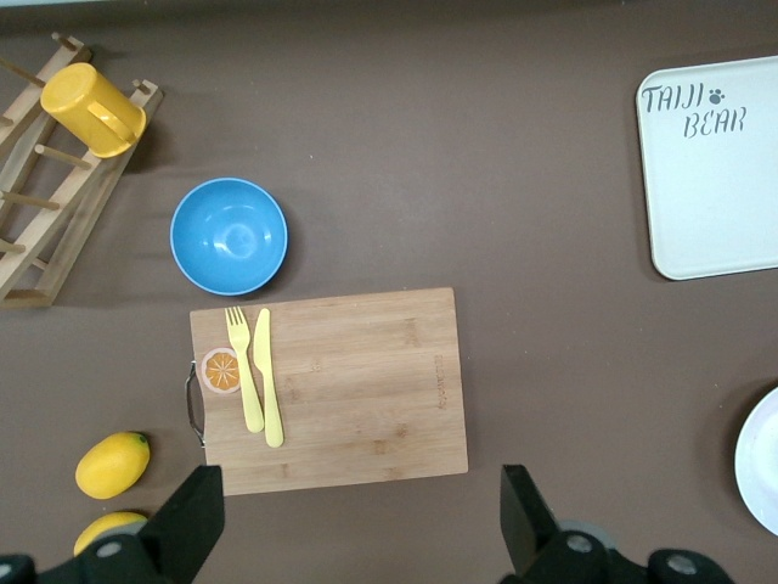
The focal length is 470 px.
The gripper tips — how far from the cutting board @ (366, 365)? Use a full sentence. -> The cutting board @ (366, 365) sits 42.3 centimeters from the gripper's fingertips.
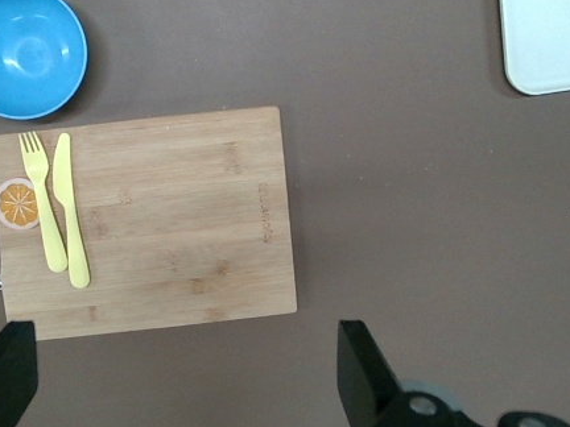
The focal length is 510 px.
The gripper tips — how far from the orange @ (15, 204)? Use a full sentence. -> The orange @ (15, 204) sits 44.6 centimeters from the gripper's fingertips.
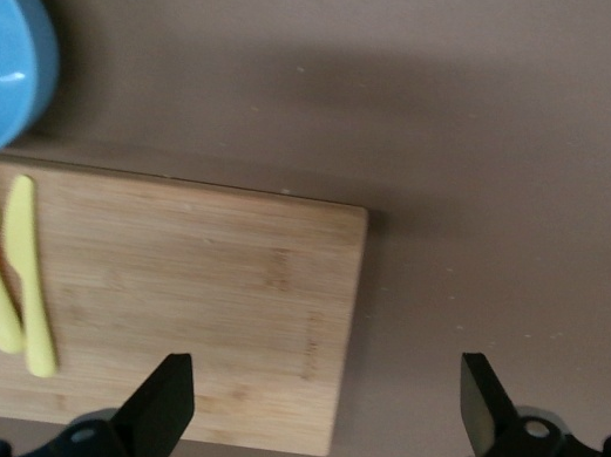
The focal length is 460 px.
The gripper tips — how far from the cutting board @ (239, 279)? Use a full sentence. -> The cutting board sits 18.4 centimeters from the gripper's fingertips.
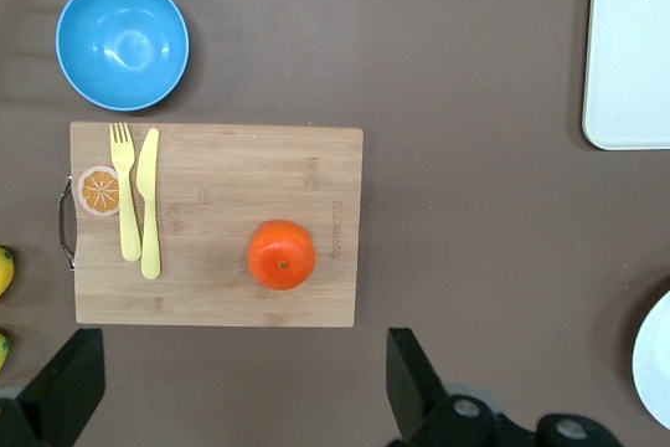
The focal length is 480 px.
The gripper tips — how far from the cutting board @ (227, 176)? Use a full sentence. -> The cutting board @ (227, 176) sits 38.4 centimeters from the gripper's fingertips.
